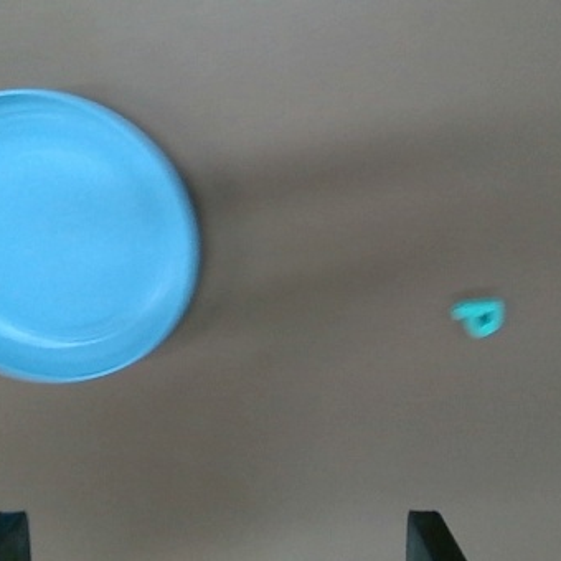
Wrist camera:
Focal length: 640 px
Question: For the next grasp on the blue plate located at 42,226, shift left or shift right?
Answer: Left.

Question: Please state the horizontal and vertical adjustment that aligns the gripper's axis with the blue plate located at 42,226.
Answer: 0.137 m left, 0.077 m up.

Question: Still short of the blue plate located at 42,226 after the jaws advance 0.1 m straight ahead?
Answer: Yes.

